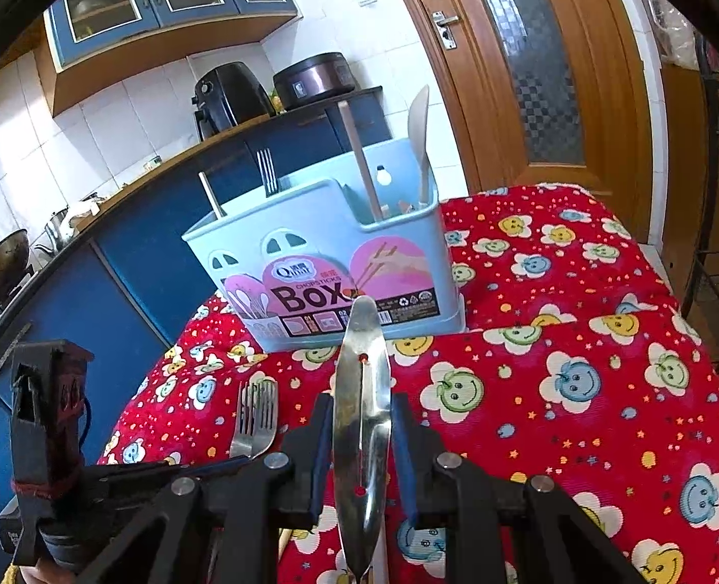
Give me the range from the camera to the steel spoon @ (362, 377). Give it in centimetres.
Estimated at 12.4 cm.
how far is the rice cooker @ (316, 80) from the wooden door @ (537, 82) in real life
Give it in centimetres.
roughly 85.0 cm
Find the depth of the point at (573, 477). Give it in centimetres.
10.5 cm from the camera.
